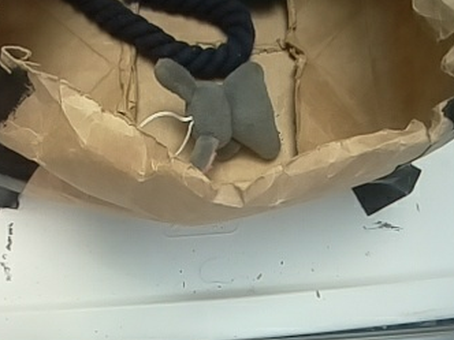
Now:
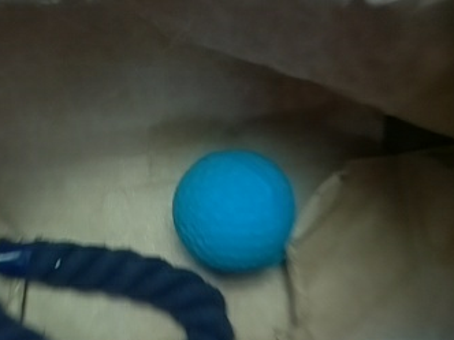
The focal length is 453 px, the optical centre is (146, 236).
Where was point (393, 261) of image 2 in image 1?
[345, 5]
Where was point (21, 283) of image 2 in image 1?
[137, 4]
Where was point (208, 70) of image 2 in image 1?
out of view
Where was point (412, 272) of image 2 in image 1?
[356, 11]
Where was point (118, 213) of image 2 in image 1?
out of view
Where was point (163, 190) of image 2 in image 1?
out of view
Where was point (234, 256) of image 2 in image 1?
out of view
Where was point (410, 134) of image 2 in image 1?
out of view
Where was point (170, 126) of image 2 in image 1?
out of view
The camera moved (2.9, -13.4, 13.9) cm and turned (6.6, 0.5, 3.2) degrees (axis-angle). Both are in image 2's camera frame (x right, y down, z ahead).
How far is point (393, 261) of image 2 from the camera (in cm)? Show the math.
In image 1: (345, 5)
Lens distortion: too large to triangulate
Depth by eye ≈ 16.3 cm
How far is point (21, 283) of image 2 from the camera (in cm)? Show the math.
In image 1: (137, 4)
Lens distortion: too large to triangulate
Depth by eye ≈ 16.6 cm
